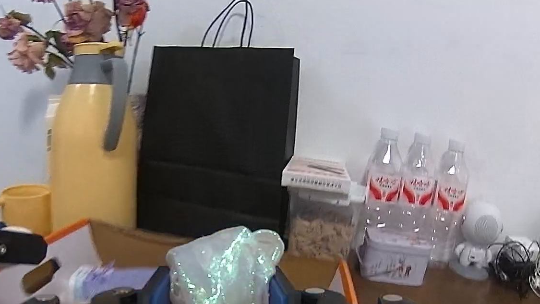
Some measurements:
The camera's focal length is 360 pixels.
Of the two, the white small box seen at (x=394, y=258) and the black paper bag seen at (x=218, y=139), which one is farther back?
The black paper bag.
